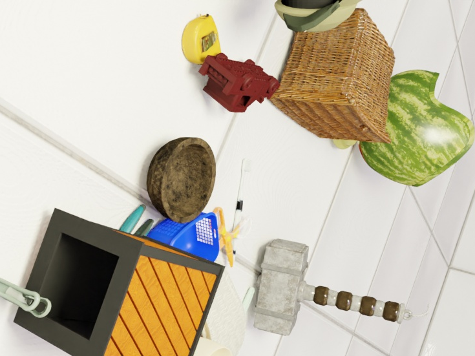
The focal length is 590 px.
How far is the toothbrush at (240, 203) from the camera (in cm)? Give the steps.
Opposite edges: (248, 158), (233, 257)
Physical size parallel to the image plane ≈ 17.5 cm
Size in pixels = √((248 − 233)² + (257 − 158)²) = 100 px
Depth = focal length × physical size ÷ size in pixels = 590 × 17.5 ÷ 100 = 103.2 cm
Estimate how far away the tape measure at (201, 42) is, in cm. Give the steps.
Opposite edges: (201, 15), (201, 64)
Physical size parallel to the image plane ≈ 6.9 cm
Size in pixels = 64 − 15 = 49 px
Depth = focal length × physical size ÷ size in pixels = 590 × 6.9 ÷ 49 = 83.1 cm
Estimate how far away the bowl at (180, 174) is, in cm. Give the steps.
Opposite edges: (182, 137), (181, 223)
Physical size parallel to the image plane ≈ 12.2 cm
Size in pixels = √((182 − 181)² + (223 − 137)²) = 86 px
Depth = focal length × physical size ÷ size in pixels = 590 × 12.2 ÷ 86 = 83.7 cm
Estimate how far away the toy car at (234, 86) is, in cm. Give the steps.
Opposite edges: (204, 59), (262, 102)
Physical size parallel to the image plane ≈ 10.8 cm
Size in pixels = √((262 − 204)² + (102 − 59)²) = 72 px
Depth = focal length × physical size ÷ size in pixels = 590 × 10.8 ÷ 72 = 88.5 cm
